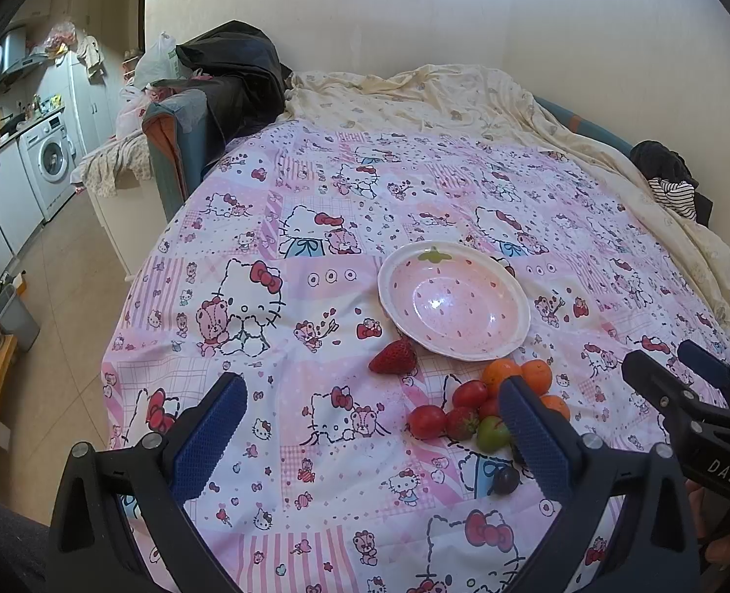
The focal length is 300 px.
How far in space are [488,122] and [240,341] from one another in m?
1.298

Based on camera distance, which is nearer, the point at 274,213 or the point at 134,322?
the point at 134,322

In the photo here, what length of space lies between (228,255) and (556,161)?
105.3 cm

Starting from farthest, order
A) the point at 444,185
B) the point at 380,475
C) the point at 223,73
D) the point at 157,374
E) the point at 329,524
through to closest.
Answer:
the point at 223,73
the point at 444,185
the point at 157,374
the point at 380,475
the point at 329,524

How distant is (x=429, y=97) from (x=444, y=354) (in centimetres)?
133.9

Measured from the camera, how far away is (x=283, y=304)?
332 millimetres

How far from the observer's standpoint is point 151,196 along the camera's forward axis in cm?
61.9

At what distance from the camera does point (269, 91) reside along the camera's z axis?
0.923 meters

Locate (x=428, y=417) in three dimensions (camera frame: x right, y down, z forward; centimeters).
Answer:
(5.5, 10.6, 24.5)

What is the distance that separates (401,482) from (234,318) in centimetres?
23.5

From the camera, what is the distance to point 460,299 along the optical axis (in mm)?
385

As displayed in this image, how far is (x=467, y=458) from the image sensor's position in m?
0.220

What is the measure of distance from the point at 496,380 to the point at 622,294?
1.105ft

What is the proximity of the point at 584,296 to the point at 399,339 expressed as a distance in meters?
0.301

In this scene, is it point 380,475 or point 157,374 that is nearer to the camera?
point 380,475

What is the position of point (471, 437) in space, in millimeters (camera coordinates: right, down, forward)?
(94, 126, 235)

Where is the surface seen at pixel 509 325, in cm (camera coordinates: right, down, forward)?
(18.2, 3.7, 34.8)

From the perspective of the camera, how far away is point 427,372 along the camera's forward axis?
296 millimetres

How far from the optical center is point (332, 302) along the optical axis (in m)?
0.348

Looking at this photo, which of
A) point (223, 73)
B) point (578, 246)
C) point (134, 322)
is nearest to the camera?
point (134, 322)

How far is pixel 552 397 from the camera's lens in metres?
0.248

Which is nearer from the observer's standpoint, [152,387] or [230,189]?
[152,387]

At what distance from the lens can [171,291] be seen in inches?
12.02
